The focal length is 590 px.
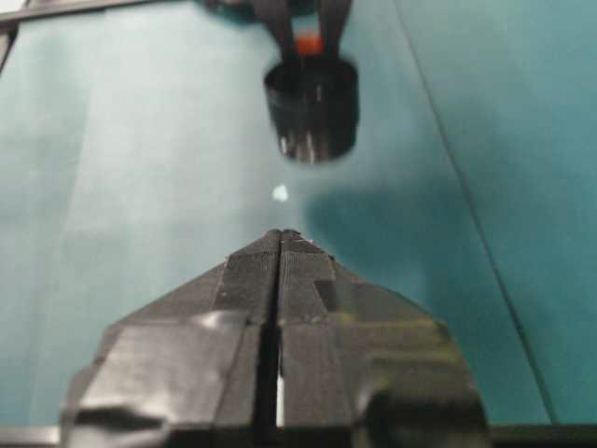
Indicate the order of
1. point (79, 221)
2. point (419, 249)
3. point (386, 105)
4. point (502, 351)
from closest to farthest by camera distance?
point (502, 351) < point (419, 249) < point (79, 221) < point (386, 105)

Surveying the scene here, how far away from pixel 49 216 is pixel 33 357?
0.492ft

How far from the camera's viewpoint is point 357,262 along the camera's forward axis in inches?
17.74

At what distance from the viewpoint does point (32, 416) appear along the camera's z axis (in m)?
0.386

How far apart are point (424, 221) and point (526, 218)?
0.081 m

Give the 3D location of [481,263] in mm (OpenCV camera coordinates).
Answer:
(129, 9, 441)

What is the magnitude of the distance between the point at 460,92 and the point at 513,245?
207 mm

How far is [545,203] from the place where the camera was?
478mm

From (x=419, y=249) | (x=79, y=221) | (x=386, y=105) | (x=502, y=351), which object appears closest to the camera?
(x=502, y=351)

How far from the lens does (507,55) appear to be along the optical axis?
623 mm

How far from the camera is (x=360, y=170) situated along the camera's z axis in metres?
0.522

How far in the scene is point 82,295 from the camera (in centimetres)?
45.2

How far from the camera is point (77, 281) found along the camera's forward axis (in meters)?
0.462

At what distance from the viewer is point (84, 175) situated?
54.9 centimetres

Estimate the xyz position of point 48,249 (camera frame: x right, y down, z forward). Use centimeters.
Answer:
(-22.1, -0.1, 48.9)

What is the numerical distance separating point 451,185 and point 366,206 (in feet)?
0.252

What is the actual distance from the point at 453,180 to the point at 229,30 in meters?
0.367

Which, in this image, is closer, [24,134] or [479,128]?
[479,128]

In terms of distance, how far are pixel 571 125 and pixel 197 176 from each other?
350 mm

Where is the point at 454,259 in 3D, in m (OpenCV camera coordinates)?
(0.110, 0.007, 0.446)

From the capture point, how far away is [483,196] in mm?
488

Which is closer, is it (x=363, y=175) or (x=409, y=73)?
(x=363, y=175)

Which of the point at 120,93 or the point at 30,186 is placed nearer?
the point at 30,186
